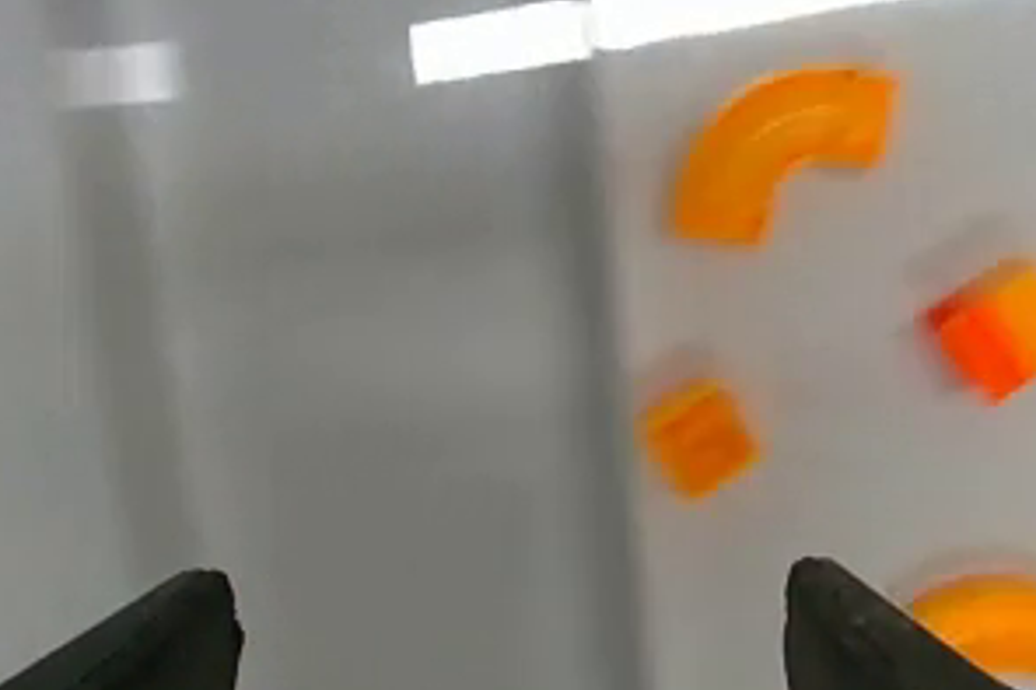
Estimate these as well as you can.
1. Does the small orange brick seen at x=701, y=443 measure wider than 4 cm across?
No
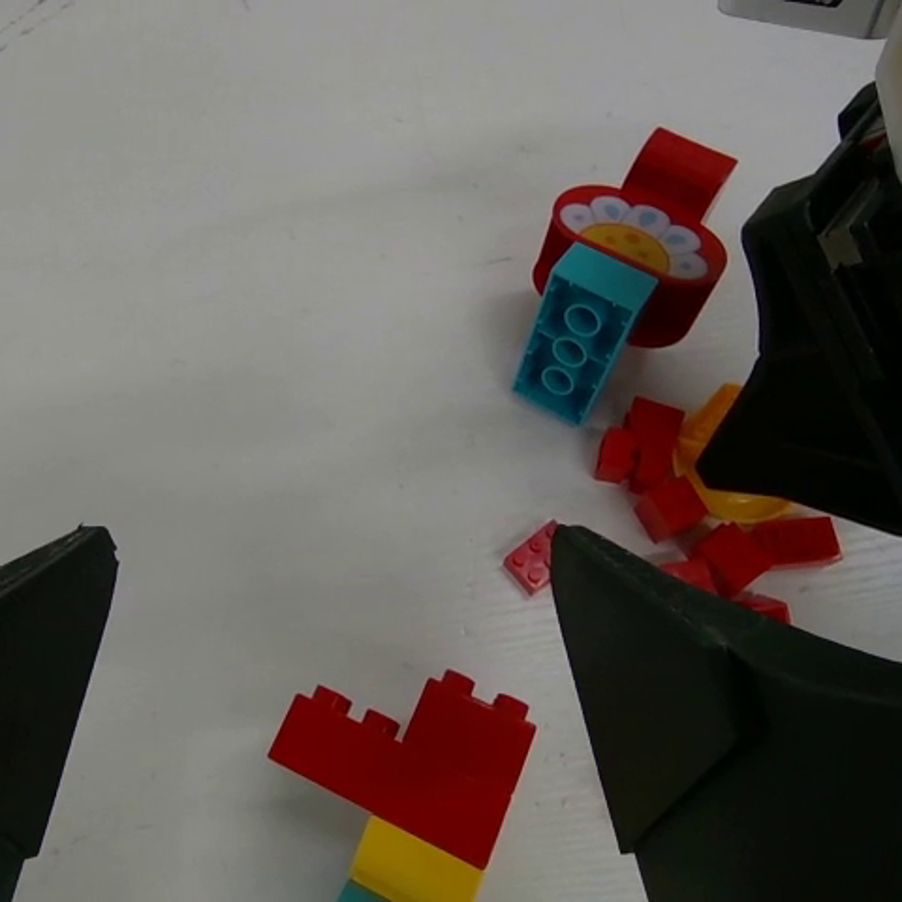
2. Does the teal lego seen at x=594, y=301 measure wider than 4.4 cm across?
No
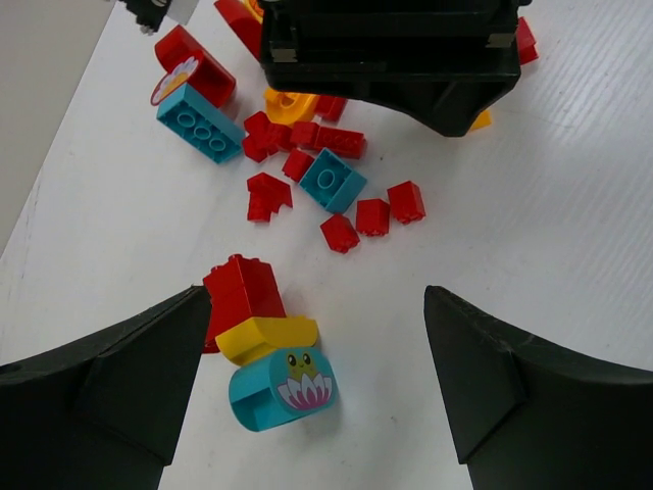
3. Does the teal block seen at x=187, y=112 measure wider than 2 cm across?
Yes
